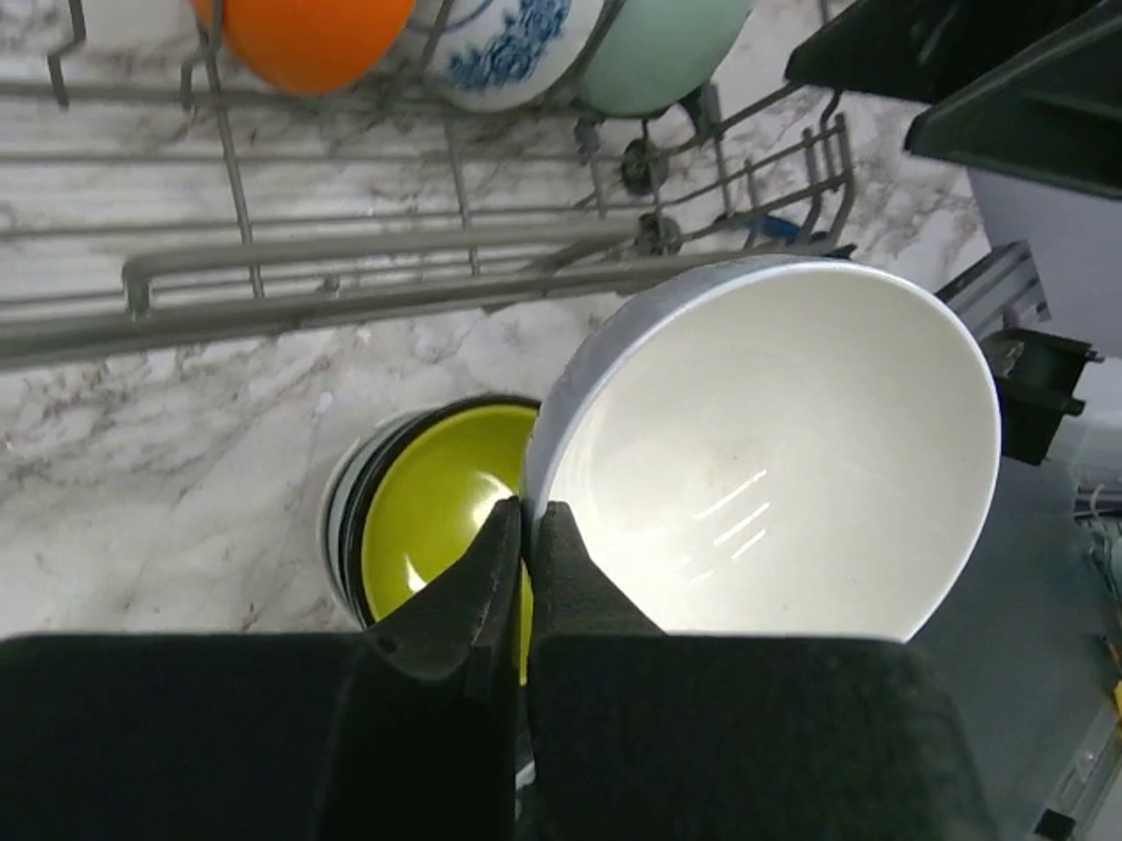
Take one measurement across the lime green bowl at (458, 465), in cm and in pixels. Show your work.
True span ≈ 9.2 cm
Edges: (361, 577), (516, 397)
Span in the image = √((516 - 361)² + (577 - 397)²) = 238 px
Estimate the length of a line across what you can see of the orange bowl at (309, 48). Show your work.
True span ≈ 6.3 cm
Edges: (228, 47), (388, 47)
Span in the image = 388 - 228 = 160 px
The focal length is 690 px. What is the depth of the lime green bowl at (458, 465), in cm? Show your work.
Distance from the camera = focal length × true span / span in the image = 690 × 9.2 / 238 = 26.7 cm
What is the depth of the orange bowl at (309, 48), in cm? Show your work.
Distance from the camera = focal length × true span / span in the image = 690 × 6.3 / 160 = 27.2 cm
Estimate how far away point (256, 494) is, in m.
0.33
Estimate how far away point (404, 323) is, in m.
0.38
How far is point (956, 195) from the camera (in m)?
0.67
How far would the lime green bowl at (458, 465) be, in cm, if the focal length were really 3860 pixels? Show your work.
Distance from the camera = focal length × true span / span in the image = 3860 × 9.2 / 238 = 149.2 cm
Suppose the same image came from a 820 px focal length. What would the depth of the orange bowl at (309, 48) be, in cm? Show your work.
Distance from the camera = focal length × true span / span in the image = 820 × 6.3 / 160 = 32.3 cm
